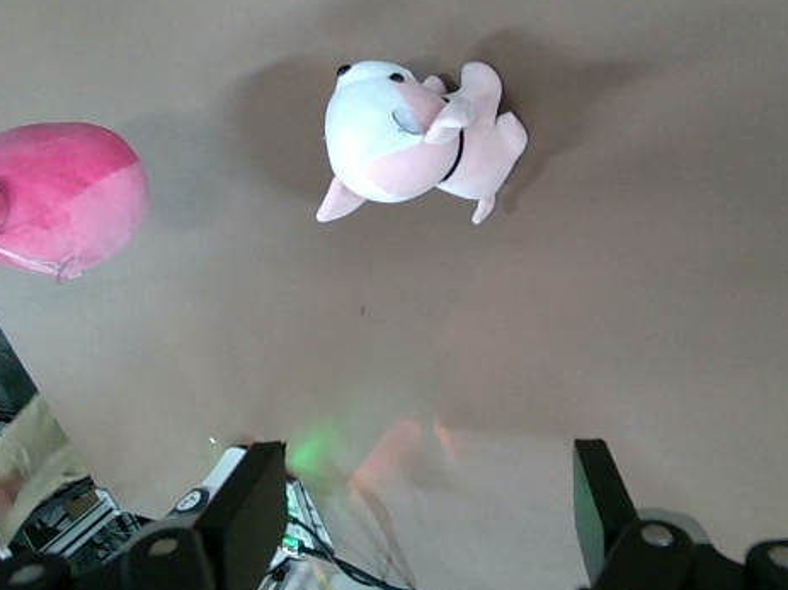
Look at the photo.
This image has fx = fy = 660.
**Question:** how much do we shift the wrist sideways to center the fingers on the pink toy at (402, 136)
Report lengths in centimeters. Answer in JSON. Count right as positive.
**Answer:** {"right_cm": -3.7}

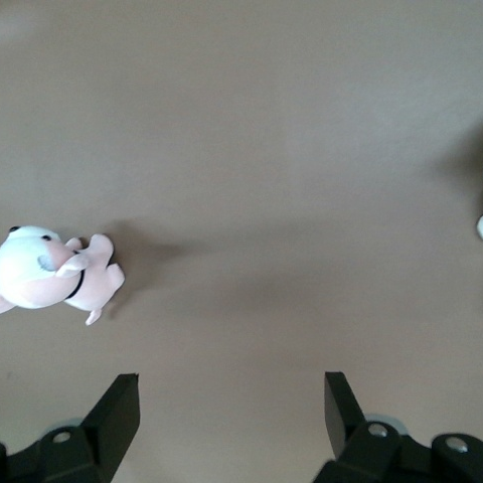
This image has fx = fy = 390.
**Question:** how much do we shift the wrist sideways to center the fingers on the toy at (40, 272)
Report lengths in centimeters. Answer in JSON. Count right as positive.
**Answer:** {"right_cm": -26.5}

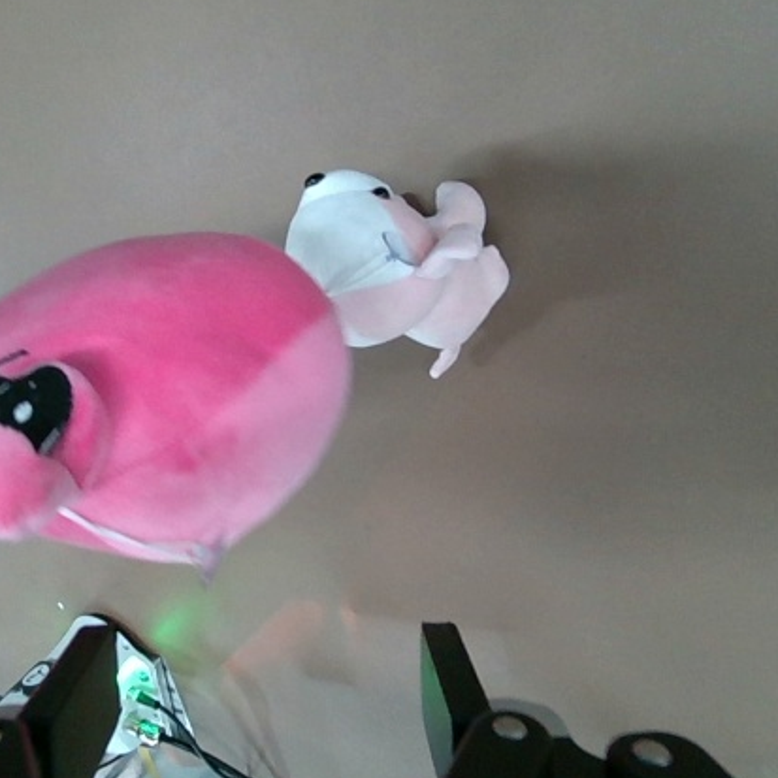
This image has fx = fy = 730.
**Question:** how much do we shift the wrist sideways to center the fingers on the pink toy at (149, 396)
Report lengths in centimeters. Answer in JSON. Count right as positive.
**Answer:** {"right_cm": -5.5}

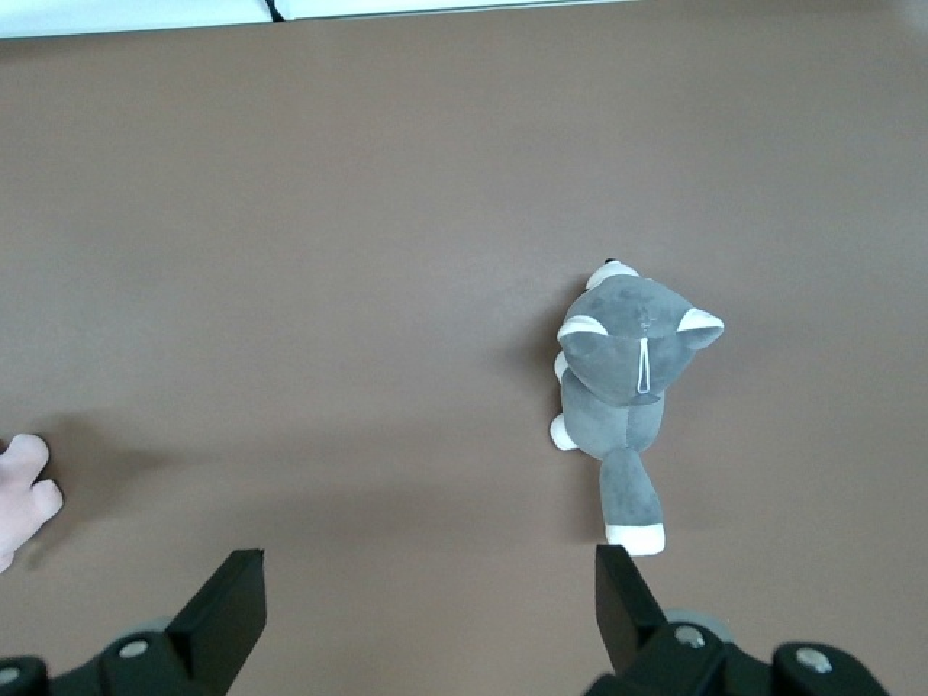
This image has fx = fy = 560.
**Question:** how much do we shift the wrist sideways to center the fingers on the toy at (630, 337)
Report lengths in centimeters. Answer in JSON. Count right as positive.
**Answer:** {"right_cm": 14.9}

